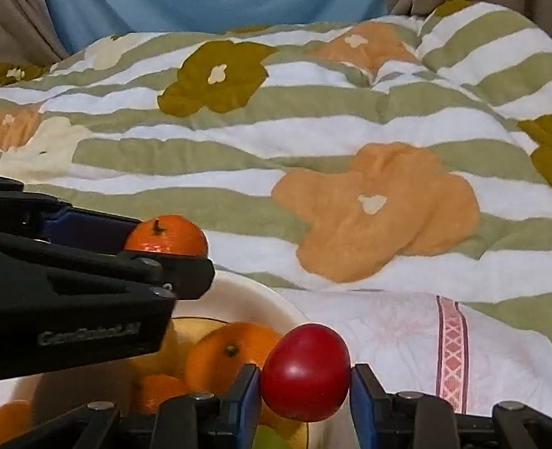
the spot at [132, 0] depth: 54.4 inches
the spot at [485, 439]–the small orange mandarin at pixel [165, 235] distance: 6.0 inches
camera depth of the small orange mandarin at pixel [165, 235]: 7.8 inches
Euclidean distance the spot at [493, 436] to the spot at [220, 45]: 39.5 inches
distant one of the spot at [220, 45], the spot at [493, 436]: the spot at [220, 45]
